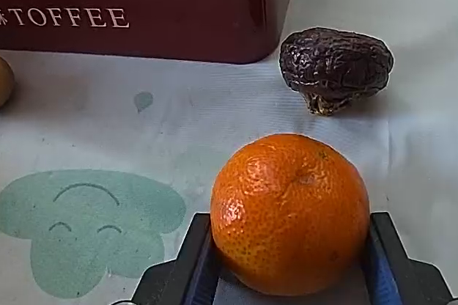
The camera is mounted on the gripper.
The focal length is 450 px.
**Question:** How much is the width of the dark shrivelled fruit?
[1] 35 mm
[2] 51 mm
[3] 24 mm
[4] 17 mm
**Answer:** [1]

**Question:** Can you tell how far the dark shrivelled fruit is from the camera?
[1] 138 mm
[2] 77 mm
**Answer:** [1]

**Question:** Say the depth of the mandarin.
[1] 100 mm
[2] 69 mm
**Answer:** [1]

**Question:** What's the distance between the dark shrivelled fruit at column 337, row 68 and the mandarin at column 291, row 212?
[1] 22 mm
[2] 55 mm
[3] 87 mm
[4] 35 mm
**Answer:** [2]

